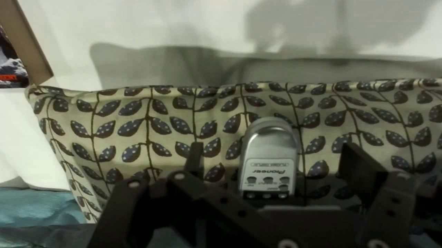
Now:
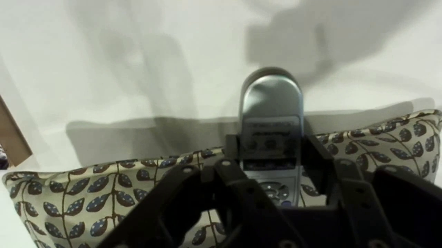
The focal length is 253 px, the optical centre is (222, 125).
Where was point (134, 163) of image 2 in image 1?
[169, 89]
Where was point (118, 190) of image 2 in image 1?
[153, 117]
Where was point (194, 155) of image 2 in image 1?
[237, 87]
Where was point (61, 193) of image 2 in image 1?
[90, 113]
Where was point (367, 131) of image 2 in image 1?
[440, 80]
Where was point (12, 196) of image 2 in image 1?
[36, 112]
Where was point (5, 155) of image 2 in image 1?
[25, 72]
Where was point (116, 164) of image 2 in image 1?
[150, 88]
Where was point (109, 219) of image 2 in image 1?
[142, 146]
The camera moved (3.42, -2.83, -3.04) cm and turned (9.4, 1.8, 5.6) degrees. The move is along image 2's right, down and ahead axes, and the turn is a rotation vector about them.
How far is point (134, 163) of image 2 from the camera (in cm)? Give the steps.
Same point in image 1: (169, 89)
Lens distortion: small
Corrected for the turn = (169, 89) rotated by (-9.4, -1.8, -5.6) degrees = (160, 136)
Shift in y = 136 − 163 = -27 px
Pixels from centre = 136 − 125 = 11 px
Depth = (focal length × move down − pixels from centre × move ahead) / shift = (253 × (-2.83) − 11 × (-3.04)) / (-27) = (-715.99 − (-33.44)) / (-27) = -682.55 / (-27) = 25.3 cm
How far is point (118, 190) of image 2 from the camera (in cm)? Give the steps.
Same point in image 1: (153, 117)
Lens distortion: small
Corrected for the turn = (153, 117) rotated by (-9.4, -1.8, -5.6) degrees = (145, 166)
Shift in x = 145 − 118 = 27 px
Pixels from centre = 145 − 222 = -77 px
Depth = (focal length × move right − pixels from centre × move ahead) / shift = (253 × 3.42 − (-77) × (-3.04)) / 27 = (865.26 − 234.08) / 27 = 631.18 / 27 = 23.4 cm
